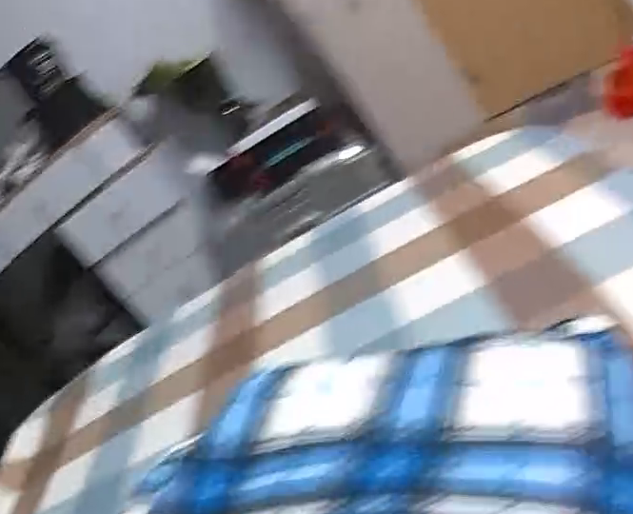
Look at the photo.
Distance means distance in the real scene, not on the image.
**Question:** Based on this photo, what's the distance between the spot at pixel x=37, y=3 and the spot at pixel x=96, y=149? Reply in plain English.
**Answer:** The spot at pixel x=37, y=3 and the spot at pixel x=96, y=149 sit about 0.71 metres from each other.

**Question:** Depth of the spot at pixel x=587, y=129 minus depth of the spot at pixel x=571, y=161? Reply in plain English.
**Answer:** The difference in camera distance, the spot at pixel x=587, y=129 minus the spot at pixel x=571, y=161, is 1.09 metres.

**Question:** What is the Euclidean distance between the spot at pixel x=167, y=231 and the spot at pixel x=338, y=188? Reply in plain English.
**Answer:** The straight-line distance between the spot at pixel x=167, y=231 and the spot at pixel x=338, y=188 is 0.53 metres.

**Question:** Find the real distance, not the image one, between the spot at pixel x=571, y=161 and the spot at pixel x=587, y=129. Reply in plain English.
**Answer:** The estimated distance from the spot at pixel x=587, y=129 to the spot at pixel x=571, y=161 is 1.27 metres.

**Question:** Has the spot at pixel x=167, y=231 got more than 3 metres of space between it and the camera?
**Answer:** no

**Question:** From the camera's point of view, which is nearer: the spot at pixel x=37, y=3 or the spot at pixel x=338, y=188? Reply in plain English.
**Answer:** Of the spot at pixel x=37, y=3 and the spot at pixel x=338, y=188, the camera is closer to the spot at pixel x=338, y=188.

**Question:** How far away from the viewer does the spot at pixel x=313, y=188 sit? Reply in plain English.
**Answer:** From where the picture was taken, the spot at pixel x=313, y=188 is about 1.36 metres away.

